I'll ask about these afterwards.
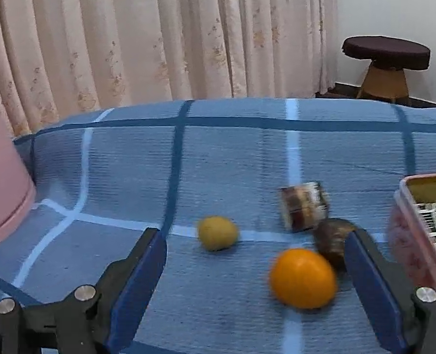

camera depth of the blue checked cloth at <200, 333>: 16.1 centimetres.
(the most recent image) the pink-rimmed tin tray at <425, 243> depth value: 13.5 centimetres.
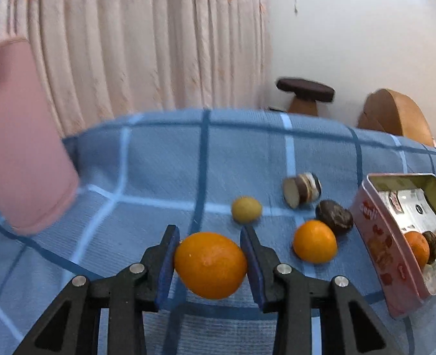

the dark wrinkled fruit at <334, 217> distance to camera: 15.2 centimetres.
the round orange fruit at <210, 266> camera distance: 8.7 centimetres.
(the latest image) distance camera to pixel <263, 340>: 10.0 centimetres.
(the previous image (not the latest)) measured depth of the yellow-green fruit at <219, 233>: 20.6 centimetres.
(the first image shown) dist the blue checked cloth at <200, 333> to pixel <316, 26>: 217.3 centimetres.
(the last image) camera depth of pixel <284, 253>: 15.8 centimetres.
